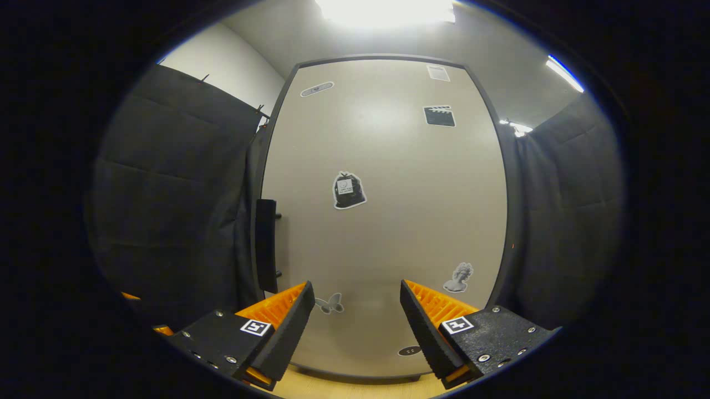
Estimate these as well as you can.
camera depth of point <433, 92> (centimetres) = 21
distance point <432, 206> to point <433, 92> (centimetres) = 21
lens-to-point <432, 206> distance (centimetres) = 20
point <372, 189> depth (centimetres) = 22
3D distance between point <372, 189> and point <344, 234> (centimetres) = 7
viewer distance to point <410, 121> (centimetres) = 22
